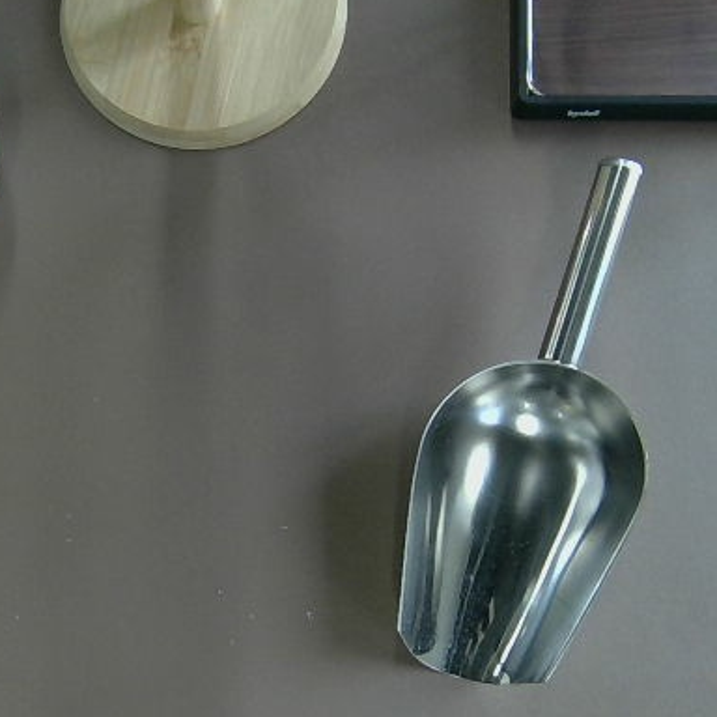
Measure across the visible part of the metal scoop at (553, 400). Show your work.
Physical size ~ 23.6 cm
Edge pixels: (462, 676), (632, 164)
Size in pixels = sqrt((632 - 462)**2 + (676 - 164)**2) = 539 px
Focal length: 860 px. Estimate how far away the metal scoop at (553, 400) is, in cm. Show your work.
Distance = focal length * physical size / size in pixels = 860 * 23.6 / 539 = 37.7 cm
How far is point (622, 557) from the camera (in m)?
0.41
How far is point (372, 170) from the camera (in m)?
0.44
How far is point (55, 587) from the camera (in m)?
0.42
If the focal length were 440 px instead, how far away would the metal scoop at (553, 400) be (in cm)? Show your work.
Distance = focal length * physical size / size in pixels = 440 * 23.6 / 539 = 19.3 cm
